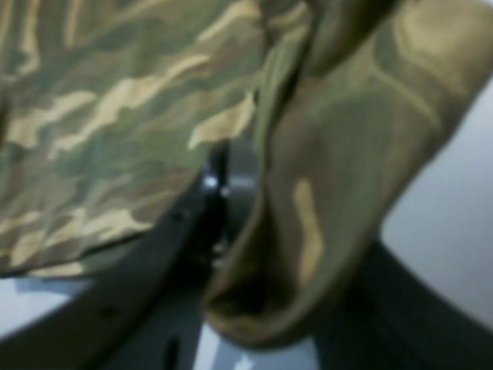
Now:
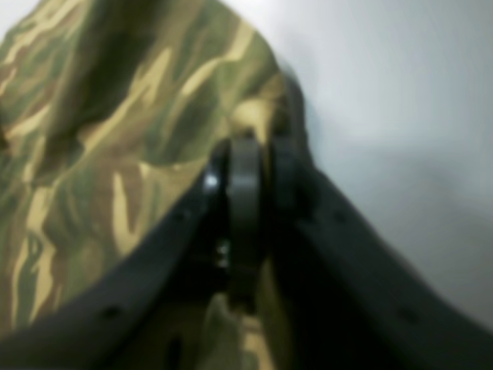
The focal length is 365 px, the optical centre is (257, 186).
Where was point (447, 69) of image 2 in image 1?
out of view
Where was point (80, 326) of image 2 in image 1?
on the gripper
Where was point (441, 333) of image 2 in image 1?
on the gripper
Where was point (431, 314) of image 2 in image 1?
on the gripper
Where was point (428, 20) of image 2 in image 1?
out of view
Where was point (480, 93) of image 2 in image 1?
out of view
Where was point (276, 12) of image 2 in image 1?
out of view
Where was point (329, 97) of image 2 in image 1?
out of view
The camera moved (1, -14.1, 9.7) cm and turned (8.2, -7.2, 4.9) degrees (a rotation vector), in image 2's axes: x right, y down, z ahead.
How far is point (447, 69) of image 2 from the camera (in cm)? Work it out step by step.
Same point in image 1: out of view, so can't triangulate
Depth ≈ 10.2 cm
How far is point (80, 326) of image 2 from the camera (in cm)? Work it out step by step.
Same point in image 1: it moves with the camera, so can't triangulate
Depth ≈ 5.5 cm
